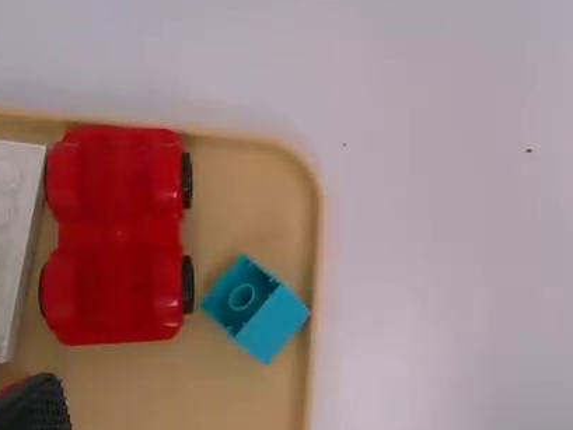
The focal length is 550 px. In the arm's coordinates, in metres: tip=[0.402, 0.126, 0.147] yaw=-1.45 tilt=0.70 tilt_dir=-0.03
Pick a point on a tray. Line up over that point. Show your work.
Tray: at (301, 416)
Where the gripper would land: (282, 358)
Offset right in the picture ~ 0.010 m
Offset up in the picture ~ -0.027 m
Picture right, in the arm's axes = (cos(yaw), sin(yaw)) = (cos(-1.45), sin(-1.45)) = (0.121, -0.993)
Picture up, in the arm's axes = (-sin(yaw), cos(yaw)) = (0.993, 0.121)
Move = offset right * picture right + offset up * picture up = 0.010 * (0.121, -0.993) + (-0.027) * (0.993, 0.121) = (-0.026, -0.013) m
New position = tip + move = (0.402, 0.126) + (-0.026, -0.013) = (0.376, 0.113) m
Length of the move = sqrt((-0.026)**2 + (-0.013)**2) = 0.029 m
Already lined up (within 0.02 m)? 0.029 >= 0.02, so no
